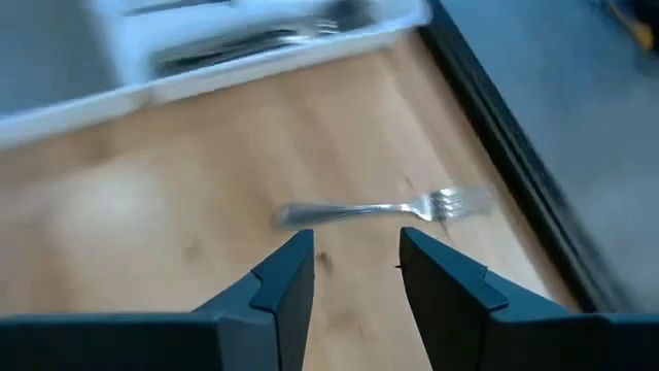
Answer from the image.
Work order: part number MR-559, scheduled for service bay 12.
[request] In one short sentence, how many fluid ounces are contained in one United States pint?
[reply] One United States pint contains 16 fluid ounces.
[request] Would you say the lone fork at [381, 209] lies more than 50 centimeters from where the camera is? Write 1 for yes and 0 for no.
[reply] 0
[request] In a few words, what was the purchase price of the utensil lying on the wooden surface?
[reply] Cannot be determined from the photo.
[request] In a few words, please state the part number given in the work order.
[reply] Part number MR-559.
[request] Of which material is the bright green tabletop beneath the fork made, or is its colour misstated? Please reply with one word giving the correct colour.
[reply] Brown.
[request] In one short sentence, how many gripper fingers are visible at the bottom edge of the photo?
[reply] Two gripper fingers are visible.
